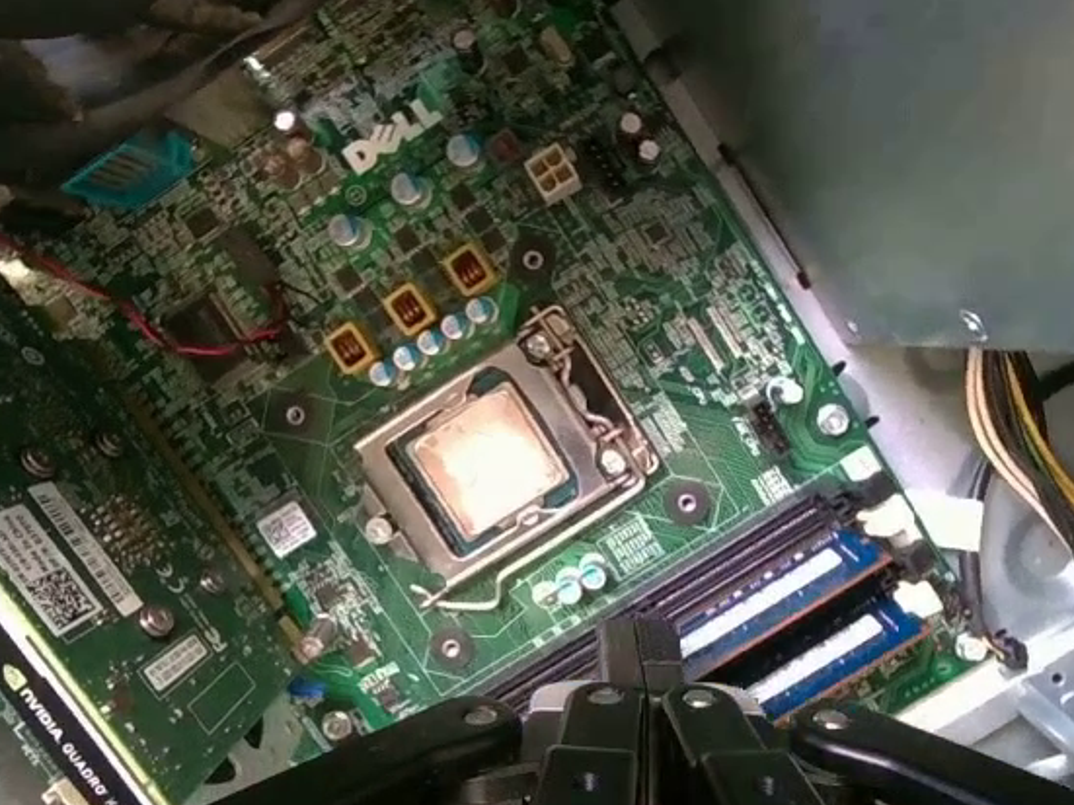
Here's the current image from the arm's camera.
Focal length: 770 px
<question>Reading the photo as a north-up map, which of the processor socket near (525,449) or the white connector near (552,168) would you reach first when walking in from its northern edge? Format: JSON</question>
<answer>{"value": "the white connector"}</answer>
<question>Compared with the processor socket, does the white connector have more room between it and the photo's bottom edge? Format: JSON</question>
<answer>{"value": "yes"}</answer>
